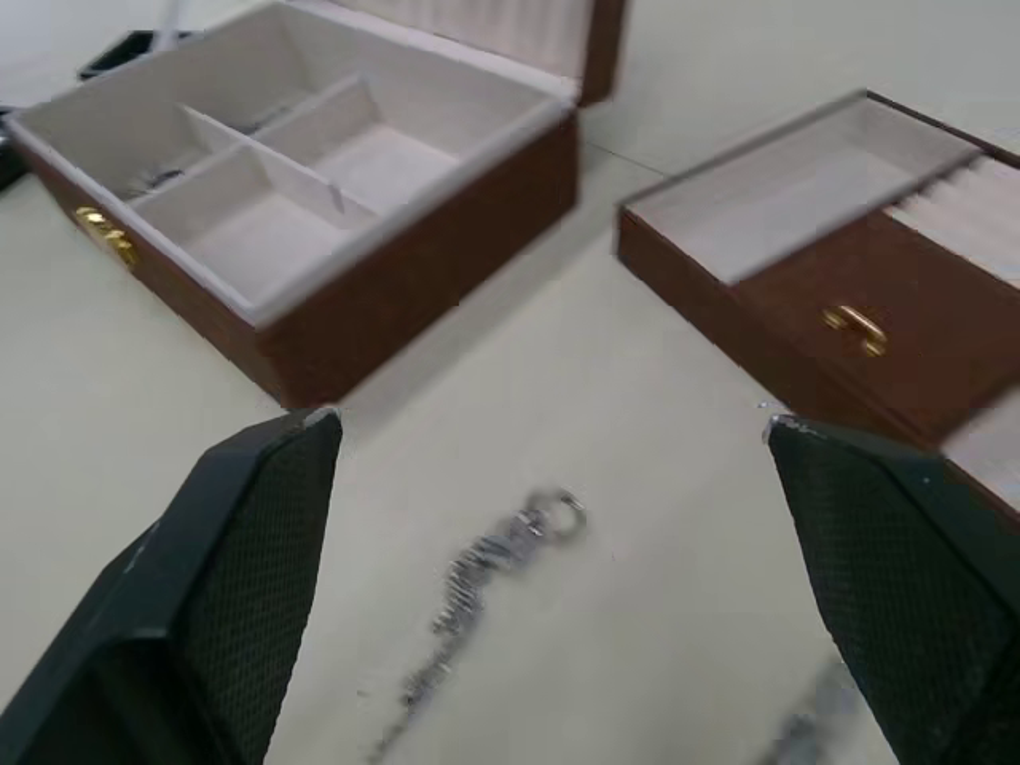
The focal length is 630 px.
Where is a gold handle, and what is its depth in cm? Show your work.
Pixel: (840, 317)
Endpoints: (829, 307), (887, 351)
Size in pixels = √((887 − 829)² + (351 − 307)²) = 73 px
Physical size ≈ 2.3 cm
Distance from the camera = focal length × physical size ÷ size in pixels = 630 × 2.3 ÷ 73 = 19.8 cm
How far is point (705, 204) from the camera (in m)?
0.270
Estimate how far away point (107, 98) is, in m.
0.317
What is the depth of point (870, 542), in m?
0.075
